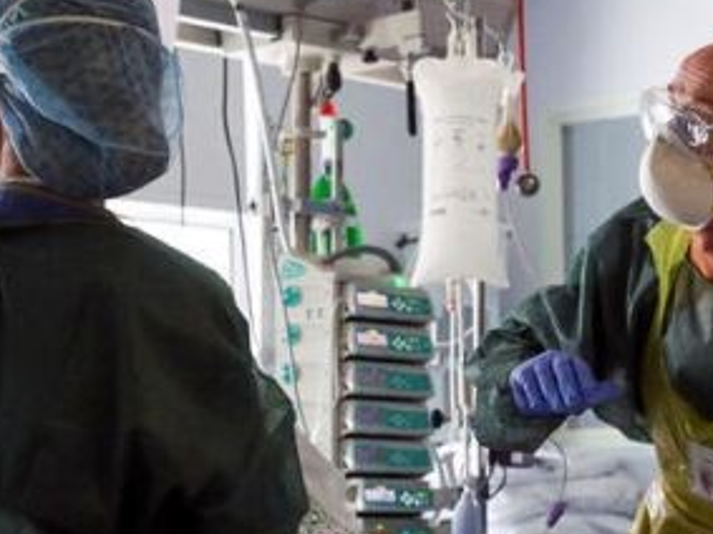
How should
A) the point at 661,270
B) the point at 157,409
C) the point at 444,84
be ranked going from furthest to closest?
the point at 444,84 > the point at 661,270 > the point at 157,409

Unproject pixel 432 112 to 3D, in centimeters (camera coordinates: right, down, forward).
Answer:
(13, -27, 338)

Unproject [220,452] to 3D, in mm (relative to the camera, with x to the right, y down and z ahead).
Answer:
(-122, 166, 1760)

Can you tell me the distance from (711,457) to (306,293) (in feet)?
3.43

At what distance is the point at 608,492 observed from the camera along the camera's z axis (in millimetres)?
6297

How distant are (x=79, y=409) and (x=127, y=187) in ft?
0.82

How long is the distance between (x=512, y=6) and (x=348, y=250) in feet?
1.98

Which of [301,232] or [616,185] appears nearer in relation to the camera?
[301,232]

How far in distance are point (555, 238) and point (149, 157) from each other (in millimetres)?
5813

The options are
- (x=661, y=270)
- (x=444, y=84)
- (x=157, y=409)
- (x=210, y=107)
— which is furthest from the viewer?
(x=210, y=107)

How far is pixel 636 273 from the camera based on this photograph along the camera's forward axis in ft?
9.33

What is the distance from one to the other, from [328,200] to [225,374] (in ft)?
5.68

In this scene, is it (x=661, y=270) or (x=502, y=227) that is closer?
(x=661, y=270)

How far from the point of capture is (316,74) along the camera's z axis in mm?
3543

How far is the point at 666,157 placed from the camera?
8.84 feet

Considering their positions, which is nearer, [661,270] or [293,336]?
[661,270]

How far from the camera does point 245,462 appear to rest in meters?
1.78

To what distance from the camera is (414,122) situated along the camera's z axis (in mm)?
3675

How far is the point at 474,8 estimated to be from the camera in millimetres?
3727

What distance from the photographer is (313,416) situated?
143 inches

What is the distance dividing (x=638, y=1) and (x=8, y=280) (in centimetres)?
583

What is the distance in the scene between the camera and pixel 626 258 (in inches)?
113

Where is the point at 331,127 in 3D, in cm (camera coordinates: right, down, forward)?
(-5, -26, 360)
